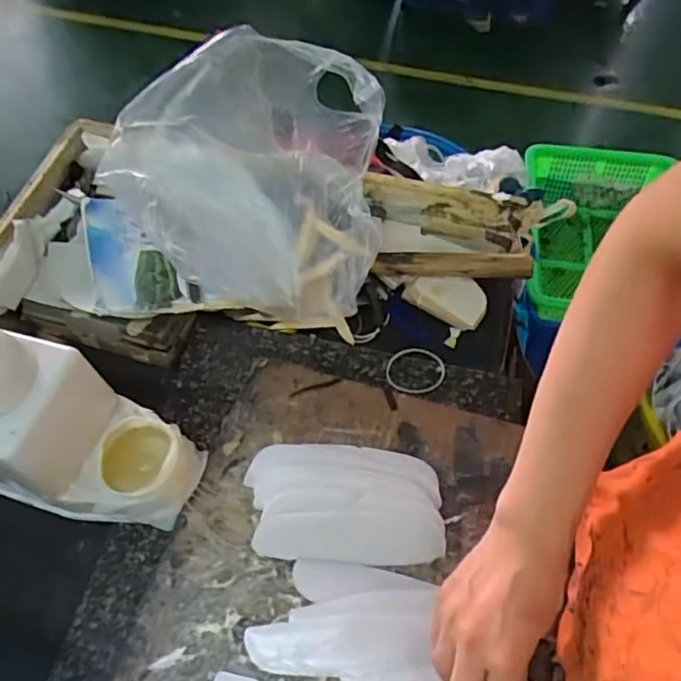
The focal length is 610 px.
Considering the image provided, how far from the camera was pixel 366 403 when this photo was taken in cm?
59.4

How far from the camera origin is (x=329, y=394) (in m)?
0.60

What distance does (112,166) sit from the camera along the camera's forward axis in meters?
0.56

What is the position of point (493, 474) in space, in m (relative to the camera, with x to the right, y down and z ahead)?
(0.140, 0.123, 0.557)

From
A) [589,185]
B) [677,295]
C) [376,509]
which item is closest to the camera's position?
[677,295]

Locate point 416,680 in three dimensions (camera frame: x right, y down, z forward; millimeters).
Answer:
(57, 257, 460)

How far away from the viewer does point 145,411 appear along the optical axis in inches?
21.35

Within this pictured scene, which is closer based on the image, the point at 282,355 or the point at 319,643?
the point at 319,643

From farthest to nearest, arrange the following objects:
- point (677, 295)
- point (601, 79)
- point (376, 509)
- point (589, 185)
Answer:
point (601, 79) → point (589, 185) → point (376, 509) → point (677, 295)

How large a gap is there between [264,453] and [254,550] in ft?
0.28

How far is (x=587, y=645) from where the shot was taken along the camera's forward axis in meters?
0.39

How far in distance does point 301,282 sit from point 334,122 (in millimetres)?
171

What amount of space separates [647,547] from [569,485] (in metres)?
0.06

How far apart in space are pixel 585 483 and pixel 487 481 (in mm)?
157

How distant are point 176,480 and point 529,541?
28.0 centimetres

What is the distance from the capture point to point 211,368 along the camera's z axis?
0.62 meters

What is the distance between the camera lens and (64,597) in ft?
1.68

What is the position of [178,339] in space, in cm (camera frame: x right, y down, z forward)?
(-16.5, -0.1, 62.0)

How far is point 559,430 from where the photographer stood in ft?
1.33

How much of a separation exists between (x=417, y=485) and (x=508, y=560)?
140mm

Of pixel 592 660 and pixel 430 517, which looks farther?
pixel 430 517

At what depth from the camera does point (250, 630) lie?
0.47 metres

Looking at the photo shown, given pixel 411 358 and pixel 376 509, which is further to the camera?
pixel 411 358
